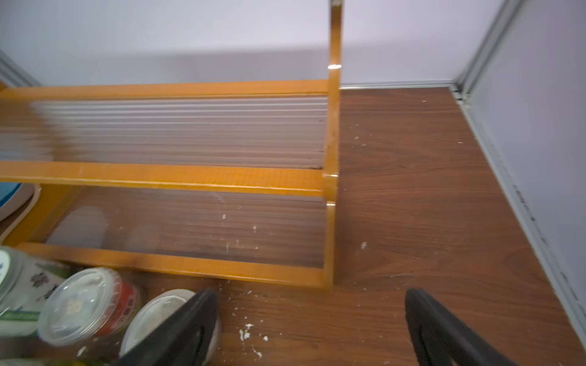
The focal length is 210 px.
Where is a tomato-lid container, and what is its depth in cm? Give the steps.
Position in the image: (94, 304)
Edges: (78, 272), (95, 335)
Size in pixels = √((95 - 78)² + (335 - 272)²) = 65 px
Actual size ≈ 7.2 cm
Distance from the camera = focal length × actual size / size in pixels = 210 × 7.2 / 65 = 23.3 cm
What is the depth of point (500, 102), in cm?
40.9
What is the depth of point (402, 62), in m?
0.484
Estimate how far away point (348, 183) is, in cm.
36.9
